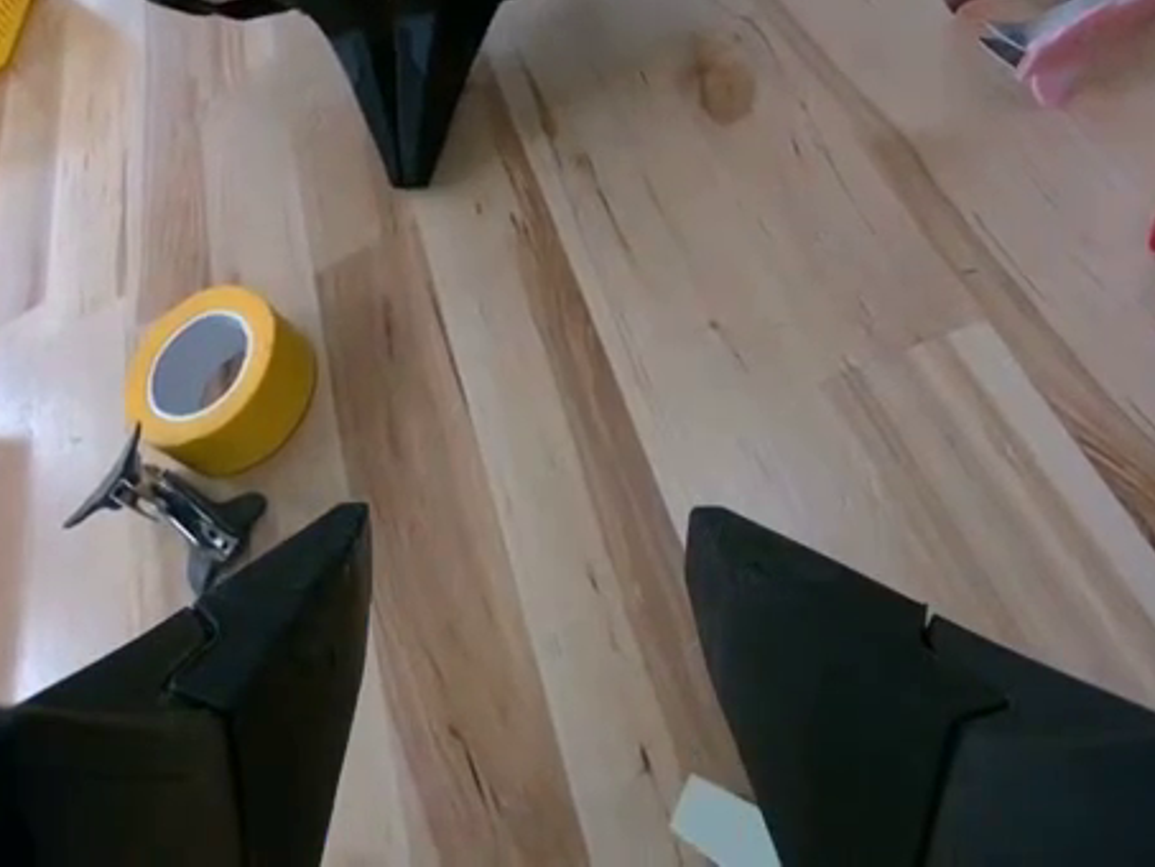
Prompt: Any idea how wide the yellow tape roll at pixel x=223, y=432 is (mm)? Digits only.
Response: 58

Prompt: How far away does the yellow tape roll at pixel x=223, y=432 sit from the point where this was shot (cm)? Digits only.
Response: 26.1

